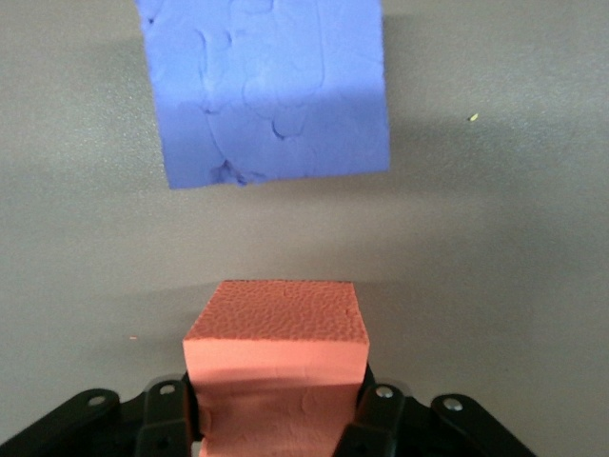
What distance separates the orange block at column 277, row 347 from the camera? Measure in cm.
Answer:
Roughly 11.7 cm.
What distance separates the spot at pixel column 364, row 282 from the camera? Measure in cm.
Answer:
Roughly 16.7 cm.
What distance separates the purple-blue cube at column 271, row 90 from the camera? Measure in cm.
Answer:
Roughly 9.2 cm.
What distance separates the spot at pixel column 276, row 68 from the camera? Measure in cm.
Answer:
Roughly 9.1 cm.
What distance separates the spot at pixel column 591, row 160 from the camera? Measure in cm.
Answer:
Roughly 15.6 cm.
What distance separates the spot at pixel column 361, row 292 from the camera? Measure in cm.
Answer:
Roughly 16.8 cm.
